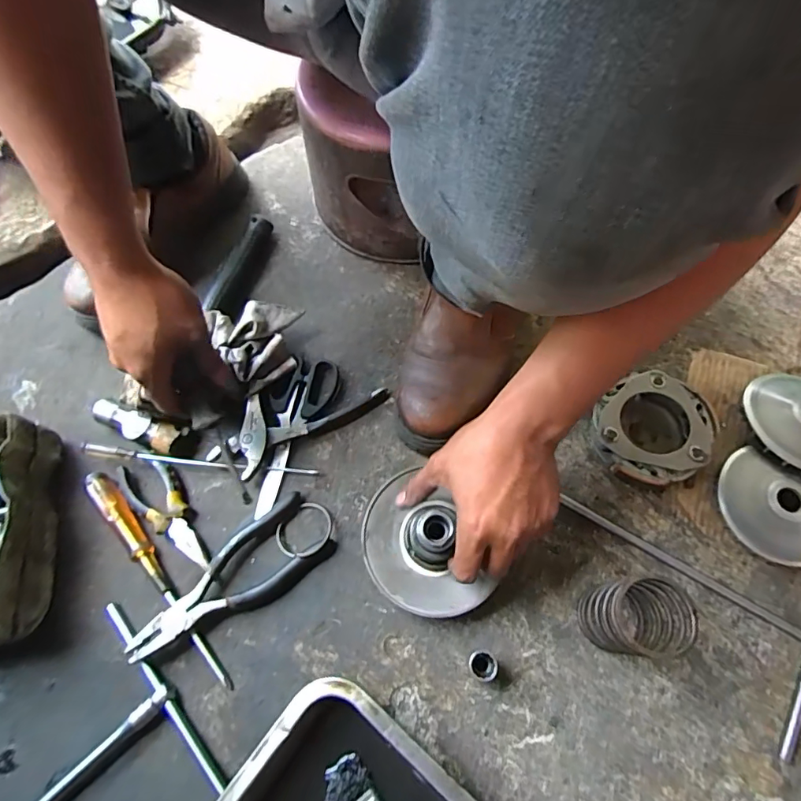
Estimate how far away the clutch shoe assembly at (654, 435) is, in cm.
48.8
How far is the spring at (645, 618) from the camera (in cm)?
39.6
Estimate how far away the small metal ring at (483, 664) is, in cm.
42.2
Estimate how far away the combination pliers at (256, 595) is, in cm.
45.9
